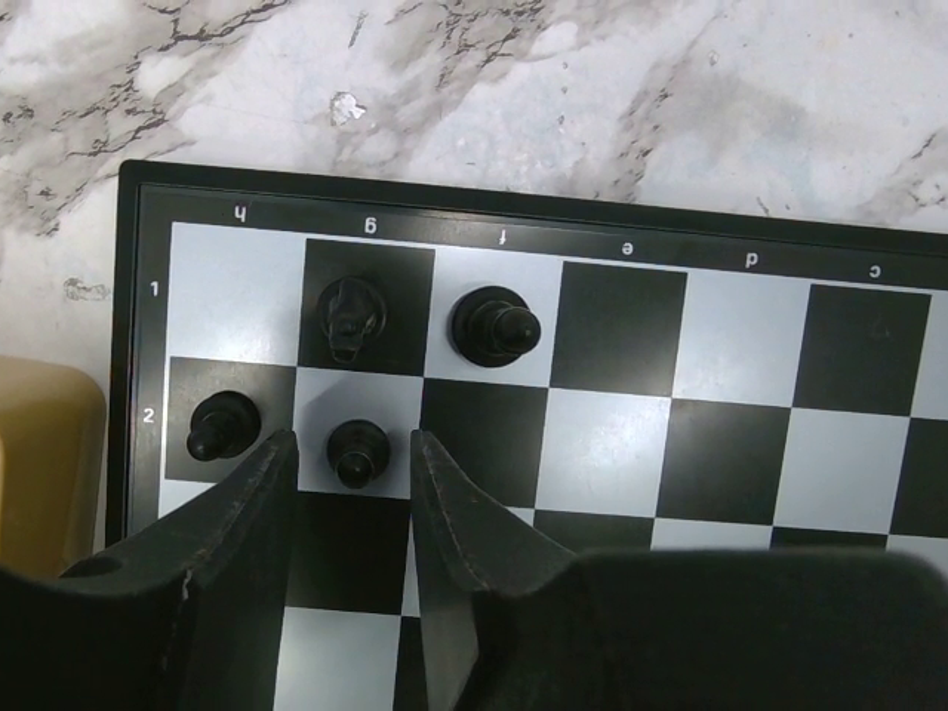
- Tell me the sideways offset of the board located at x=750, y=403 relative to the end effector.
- Right by 10.1 cm
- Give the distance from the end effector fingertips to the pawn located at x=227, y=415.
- 3.2 cm
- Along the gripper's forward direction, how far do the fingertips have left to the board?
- 1.4 cm
